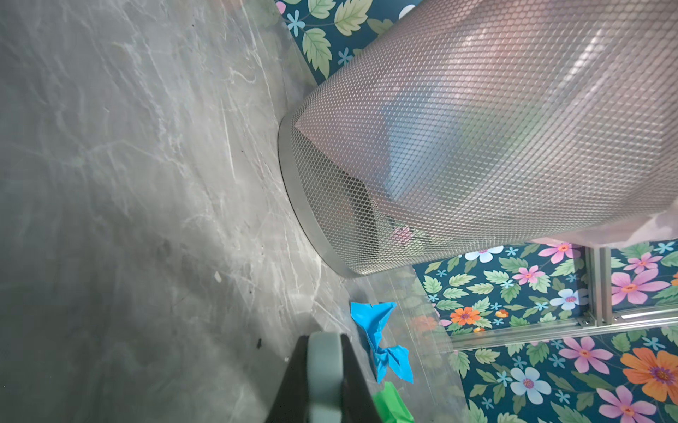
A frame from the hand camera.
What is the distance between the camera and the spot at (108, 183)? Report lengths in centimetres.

About 10.3 centimetres.

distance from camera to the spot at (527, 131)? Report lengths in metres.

About 0.146 metres.

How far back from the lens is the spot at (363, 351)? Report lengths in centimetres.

About 24.8 centimetres.

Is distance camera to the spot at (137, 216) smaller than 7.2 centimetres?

No.

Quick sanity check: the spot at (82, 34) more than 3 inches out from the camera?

Yes.

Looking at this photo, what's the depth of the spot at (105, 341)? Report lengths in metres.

About 0.086 metres.

